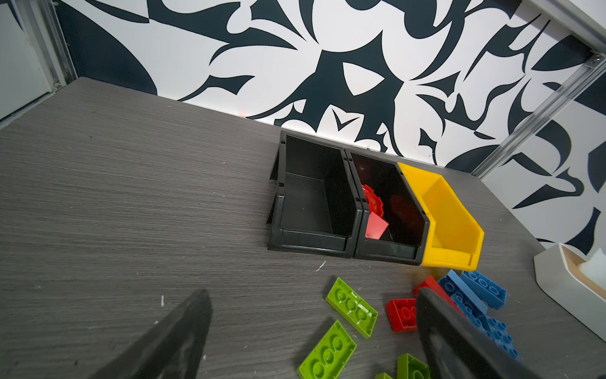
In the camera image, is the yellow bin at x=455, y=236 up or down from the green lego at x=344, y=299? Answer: up
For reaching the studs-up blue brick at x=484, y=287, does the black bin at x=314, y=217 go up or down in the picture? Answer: down
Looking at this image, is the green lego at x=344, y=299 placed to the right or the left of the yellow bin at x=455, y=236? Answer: left
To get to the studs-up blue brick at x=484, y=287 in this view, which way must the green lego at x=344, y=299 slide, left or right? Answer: right
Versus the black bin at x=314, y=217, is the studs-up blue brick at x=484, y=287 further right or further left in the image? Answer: right
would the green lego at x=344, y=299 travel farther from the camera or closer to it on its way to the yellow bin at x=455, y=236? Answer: farther
